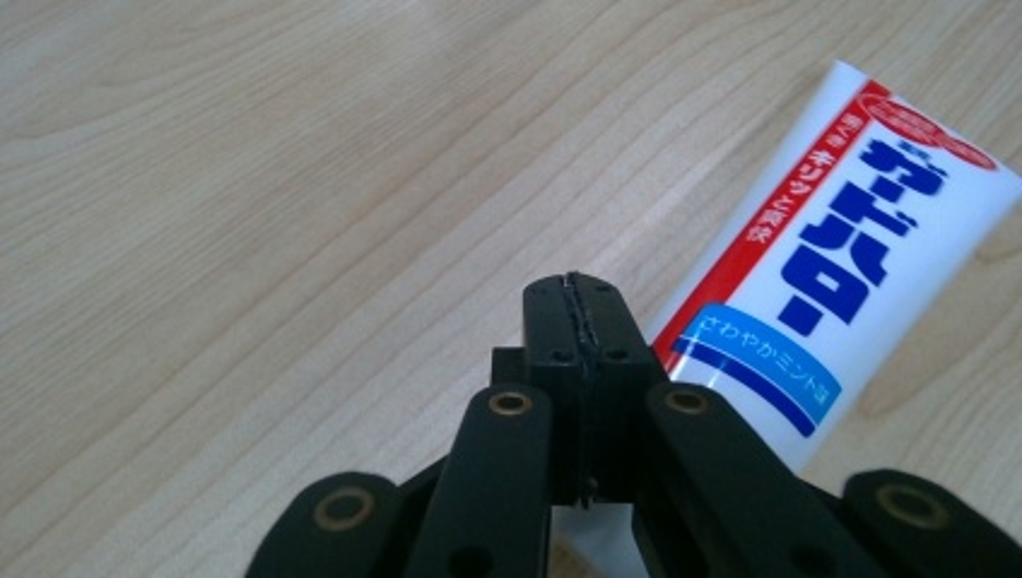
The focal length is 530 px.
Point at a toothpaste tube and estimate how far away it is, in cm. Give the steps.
Pixel: (832, 282)
Edges: (745, 202), (909, 324)
Apparent size = √((909 − 745)² + (324 − 202)²) = 204 px
Real size ≈ 4.7 cm
Depth = focal length × real size ÷ apparent size = 530 × 4.7 ÷ 204 = 12.2 cm
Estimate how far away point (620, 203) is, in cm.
15.0
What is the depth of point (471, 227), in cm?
14.9
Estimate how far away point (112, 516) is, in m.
0.128
